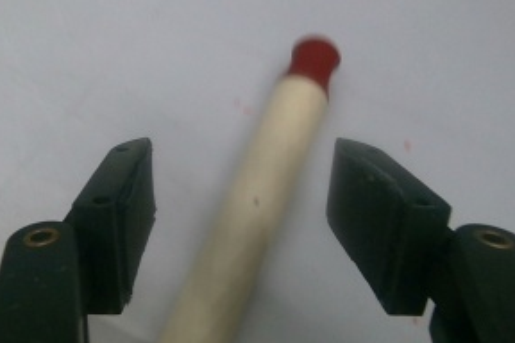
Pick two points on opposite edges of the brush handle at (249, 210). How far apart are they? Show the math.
Actual span ≈ 2.1 cm
Endpoints: (226, 200), (278, 224)
Span in pixels = √((278 − 226)² + (224 − 200)²) = 57 px
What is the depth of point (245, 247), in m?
0.133
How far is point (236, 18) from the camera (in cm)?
20.3
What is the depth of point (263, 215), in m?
0.139
